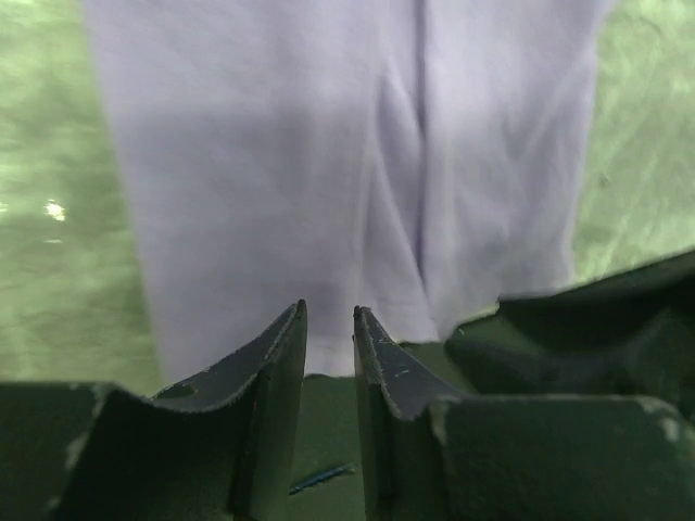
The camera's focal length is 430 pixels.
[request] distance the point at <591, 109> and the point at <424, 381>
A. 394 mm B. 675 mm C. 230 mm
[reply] C. 230 mm
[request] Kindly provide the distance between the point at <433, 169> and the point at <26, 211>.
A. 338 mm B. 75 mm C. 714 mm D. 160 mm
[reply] D. 160 mm
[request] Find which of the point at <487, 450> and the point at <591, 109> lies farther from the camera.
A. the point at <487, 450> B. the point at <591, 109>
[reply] B. the point at <591, 109>
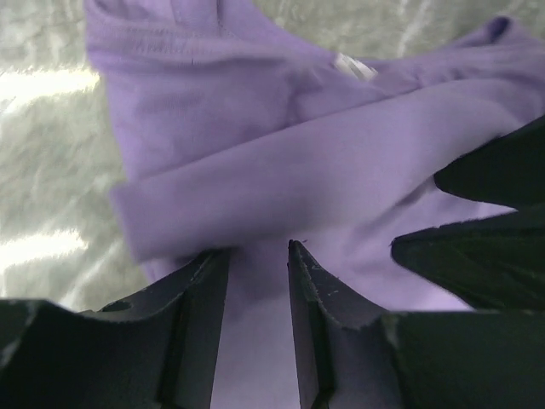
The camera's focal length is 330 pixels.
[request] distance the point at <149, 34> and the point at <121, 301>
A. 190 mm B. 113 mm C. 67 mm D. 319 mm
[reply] B. 113 mm
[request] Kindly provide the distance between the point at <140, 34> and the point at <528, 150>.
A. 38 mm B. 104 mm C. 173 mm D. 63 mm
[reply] C. 173 mm
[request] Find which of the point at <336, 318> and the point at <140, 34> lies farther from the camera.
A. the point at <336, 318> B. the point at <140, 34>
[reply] B. the point at <140, 34>
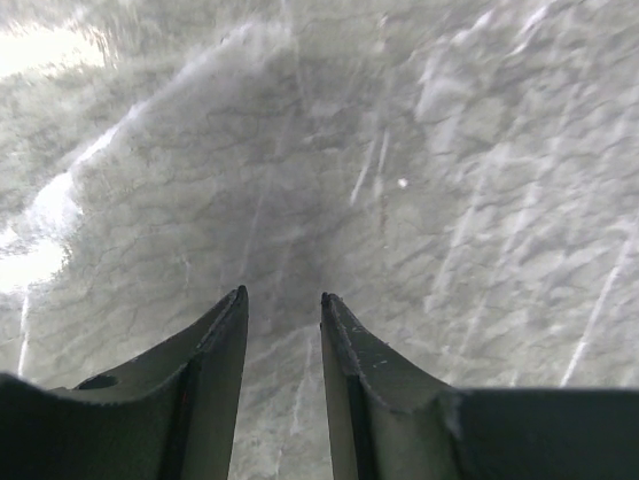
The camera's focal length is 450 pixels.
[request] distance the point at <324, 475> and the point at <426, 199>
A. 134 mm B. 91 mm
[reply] A. 134 mm
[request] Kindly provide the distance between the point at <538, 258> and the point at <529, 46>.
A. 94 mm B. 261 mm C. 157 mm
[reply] A. 94 mm
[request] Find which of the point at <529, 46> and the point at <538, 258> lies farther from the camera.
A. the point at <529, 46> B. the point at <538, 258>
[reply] B. the point at <538, 258>
